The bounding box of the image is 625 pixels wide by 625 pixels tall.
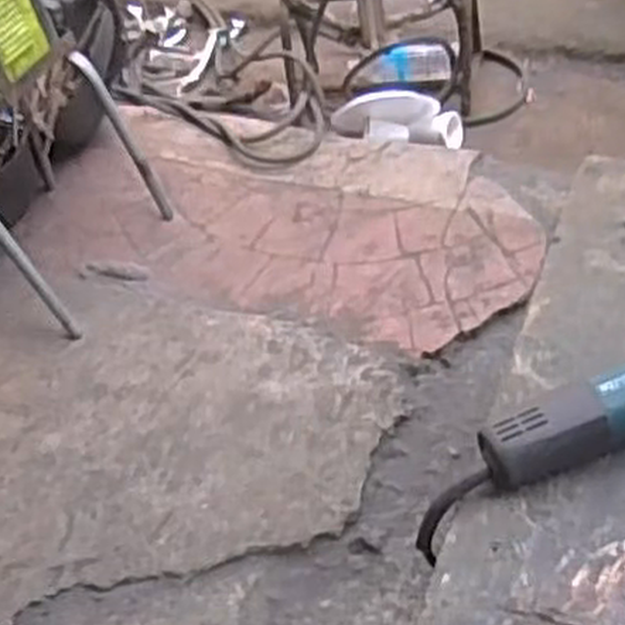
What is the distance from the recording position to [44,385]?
1.523 metres

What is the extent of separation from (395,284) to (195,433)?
0.402 meters

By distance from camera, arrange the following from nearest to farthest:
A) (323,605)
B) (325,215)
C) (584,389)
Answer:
(584,389) < (323,605) < (325,215)

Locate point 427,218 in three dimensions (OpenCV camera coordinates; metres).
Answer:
(0.195, -0.158, 1.652)

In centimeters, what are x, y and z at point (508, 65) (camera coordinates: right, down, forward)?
(42.2, -52.9, 213.1)

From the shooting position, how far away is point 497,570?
775mm

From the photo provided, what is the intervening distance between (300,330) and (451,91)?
2.582 ft

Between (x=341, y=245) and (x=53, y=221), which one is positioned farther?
(x=53, y=221)

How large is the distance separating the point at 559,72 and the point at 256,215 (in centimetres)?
78.4

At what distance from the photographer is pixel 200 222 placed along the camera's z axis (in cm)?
173.6

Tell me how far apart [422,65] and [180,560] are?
1265mm

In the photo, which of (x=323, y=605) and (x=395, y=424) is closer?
(x=323, y=605)

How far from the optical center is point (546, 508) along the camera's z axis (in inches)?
31.84

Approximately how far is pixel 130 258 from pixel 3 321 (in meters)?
0.243

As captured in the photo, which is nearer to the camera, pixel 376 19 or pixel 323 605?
pixel 323 605

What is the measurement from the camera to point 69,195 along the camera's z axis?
73.41 inches

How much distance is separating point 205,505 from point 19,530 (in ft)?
0.884

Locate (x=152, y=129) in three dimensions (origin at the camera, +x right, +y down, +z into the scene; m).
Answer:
(-0.312, -0.353, 1.899)

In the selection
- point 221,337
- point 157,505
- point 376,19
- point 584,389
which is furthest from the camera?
point 376,19

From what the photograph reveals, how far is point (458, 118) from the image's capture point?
6.451 feet

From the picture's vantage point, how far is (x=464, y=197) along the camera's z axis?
1.670m

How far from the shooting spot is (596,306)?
3.144ft

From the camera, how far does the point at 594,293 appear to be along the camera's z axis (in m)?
0.971
